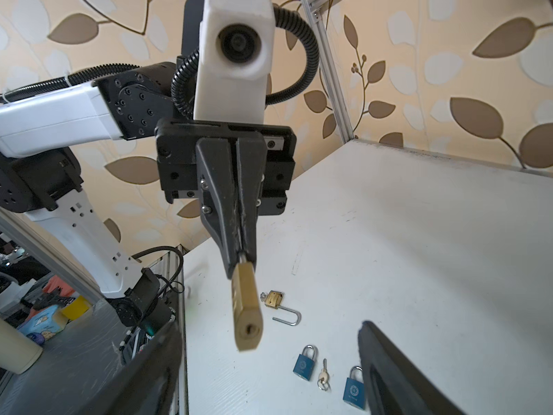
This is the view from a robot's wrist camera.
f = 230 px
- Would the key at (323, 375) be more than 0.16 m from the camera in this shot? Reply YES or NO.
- YES
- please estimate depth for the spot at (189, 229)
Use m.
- I'd estimate 0.809 m.
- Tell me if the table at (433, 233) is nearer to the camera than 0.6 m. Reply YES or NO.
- YES
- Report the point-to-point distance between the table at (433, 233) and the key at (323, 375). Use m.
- Looks like 0.293 m.
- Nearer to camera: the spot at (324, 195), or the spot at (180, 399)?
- Going with the spot at (180, 399).
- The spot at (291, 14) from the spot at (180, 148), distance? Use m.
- About 0.105 m apart.
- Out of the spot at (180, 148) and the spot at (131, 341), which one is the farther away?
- I think the spot at (131, 341).
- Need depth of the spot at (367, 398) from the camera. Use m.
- The spot at (367, 398) sits about 0.080 m away.
